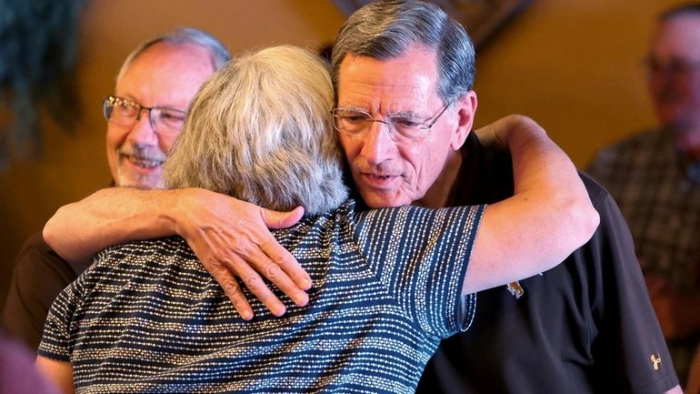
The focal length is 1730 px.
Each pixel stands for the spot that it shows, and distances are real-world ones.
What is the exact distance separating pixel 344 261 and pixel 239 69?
57 centimetres

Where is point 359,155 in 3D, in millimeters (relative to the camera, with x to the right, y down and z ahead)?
(19, -84, 3492)

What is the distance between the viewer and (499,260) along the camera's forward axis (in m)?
3.12

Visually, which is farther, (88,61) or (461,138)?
(88,61)

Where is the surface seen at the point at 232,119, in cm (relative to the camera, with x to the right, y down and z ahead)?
(-22, -15, 326)

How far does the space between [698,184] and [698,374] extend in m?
0.56

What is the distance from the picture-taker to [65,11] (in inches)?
281

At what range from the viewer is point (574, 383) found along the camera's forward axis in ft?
11.9

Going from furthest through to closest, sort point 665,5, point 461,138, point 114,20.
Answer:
point 114,20 > point 665,5 > point 461,138

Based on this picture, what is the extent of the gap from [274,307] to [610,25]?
2593 mm

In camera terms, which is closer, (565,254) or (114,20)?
(565,254)

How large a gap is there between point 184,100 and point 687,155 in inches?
59.2

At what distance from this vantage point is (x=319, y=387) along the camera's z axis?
3.02m

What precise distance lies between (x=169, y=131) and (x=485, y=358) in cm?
164

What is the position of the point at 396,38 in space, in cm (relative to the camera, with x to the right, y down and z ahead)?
(9, -32, 349)

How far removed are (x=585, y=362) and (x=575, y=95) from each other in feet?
6.43

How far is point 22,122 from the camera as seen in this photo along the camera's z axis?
24.6 ft

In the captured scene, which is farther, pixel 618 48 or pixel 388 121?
pixel 618 48

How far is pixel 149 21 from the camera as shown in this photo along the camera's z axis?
6887mm

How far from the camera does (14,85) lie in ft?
24.0

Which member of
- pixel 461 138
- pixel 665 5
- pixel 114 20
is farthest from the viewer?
pixel 114 20

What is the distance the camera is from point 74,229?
3801 mm

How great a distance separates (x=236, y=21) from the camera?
21.4 feet
